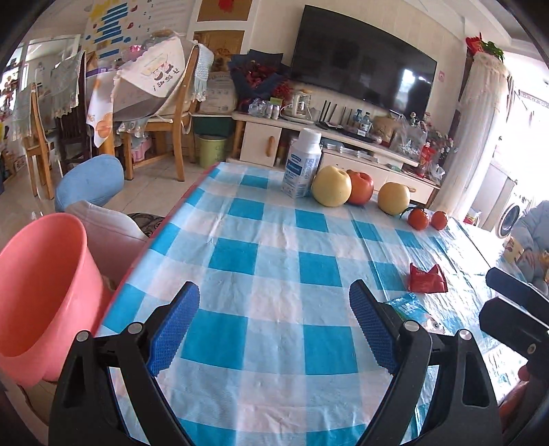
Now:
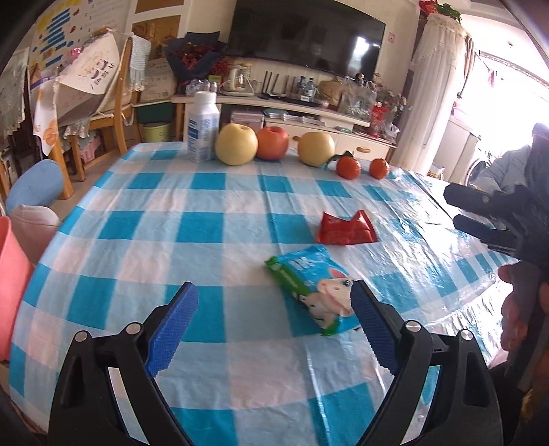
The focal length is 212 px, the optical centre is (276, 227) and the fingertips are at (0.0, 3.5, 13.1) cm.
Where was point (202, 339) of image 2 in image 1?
[340, 371]
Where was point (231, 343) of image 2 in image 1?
[363, 373]
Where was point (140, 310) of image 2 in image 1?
[282, 350]
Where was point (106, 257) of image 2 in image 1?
[226, 290]
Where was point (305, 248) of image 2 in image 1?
[402, 295]
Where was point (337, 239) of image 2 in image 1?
[421, 288]
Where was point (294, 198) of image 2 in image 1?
[384, 247]
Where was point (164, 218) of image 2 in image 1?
[282, 255]
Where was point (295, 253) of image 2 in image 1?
[397, 299]
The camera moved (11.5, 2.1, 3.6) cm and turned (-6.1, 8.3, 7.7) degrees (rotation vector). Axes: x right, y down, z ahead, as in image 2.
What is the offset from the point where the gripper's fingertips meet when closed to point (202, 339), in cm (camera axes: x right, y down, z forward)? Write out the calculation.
In image 1: (340, 371)
Lens distortion: too large to triangulate
Depth ≈ 14.7 cm
Right of the camera ≈ -5.9 cm
Down from the camera ≈ 9.2 cm
From the fingertips = (right, down, depth) − fingertips = (-5.9, 9.2, 14.7) − (0.0, 3.5, 13.1) = (-5.9, 5.7, 1.6) cm
Would the fingertips close on that exact spot? no
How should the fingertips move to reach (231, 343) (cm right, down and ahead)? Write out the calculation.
In image 1: (363, 373)
Lens distortion: too large to triangulate
Depth ≈ 15.0 cm
Right of the camera ≈ -3.6 cm
Down from the camera ≈ 9.5 cm
From the fingertips = (right, down, depth) − fingertips = (-3.6, 9.5, 15.0) − (0.0, 3.5, 13.1) = (-3.6, 6.0, 1.9) cm
Would the fingertips close on that exact spot? no
